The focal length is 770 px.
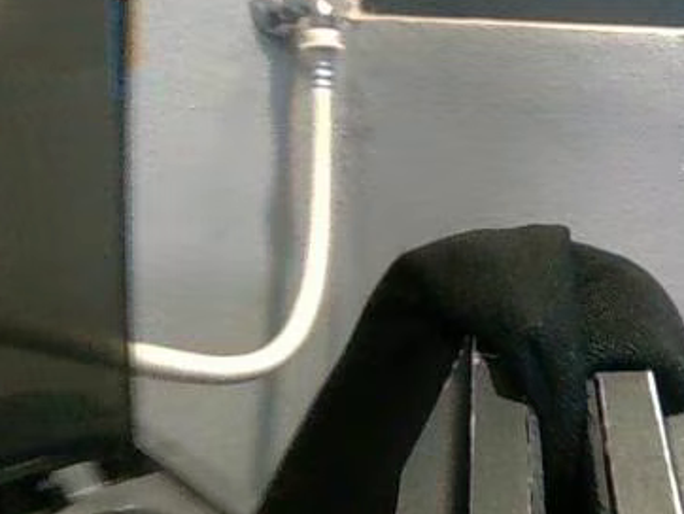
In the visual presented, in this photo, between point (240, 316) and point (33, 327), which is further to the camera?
point (240, 316)

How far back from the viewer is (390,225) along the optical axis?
30.69 inches

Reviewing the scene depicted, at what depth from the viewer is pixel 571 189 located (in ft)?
2.13

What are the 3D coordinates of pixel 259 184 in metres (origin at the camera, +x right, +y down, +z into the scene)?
(-0.071, -0.065, 0.694)

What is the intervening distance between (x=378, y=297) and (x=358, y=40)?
697mm

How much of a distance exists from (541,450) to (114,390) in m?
0.39

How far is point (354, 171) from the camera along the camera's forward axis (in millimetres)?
802

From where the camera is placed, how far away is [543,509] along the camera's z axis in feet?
0.23

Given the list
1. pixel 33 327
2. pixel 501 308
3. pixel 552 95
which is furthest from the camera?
pixel 552 95

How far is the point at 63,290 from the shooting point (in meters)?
0.40

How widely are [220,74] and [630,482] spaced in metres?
0.61

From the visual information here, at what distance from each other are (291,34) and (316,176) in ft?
0.42

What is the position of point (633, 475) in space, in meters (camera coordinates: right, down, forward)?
(0.028, 0.021, 0.071)

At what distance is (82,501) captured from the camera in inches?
15.68

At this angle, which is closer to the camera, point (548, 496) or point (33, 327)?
point (548, 496)

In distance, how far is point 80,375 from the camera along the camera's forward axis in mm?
419

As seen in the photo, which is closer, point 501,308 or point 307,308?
point 501,308

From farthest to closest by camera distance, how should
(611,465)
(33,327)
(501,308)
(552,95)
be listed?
(552,95) → (33,327) → (501,308) → (611,465)

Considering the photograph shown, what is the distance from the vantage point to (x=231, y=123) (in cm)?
66.5

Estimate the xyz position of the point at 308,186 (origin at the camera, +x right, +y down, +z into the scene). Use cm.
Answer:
(-2.9, -6.6, 71.9)

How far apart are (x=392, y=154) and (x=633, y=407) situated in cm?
70.0

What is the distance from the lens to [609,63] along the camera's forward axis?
2.026 ft

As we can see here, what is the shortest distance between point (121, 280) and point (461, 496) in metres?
0.37
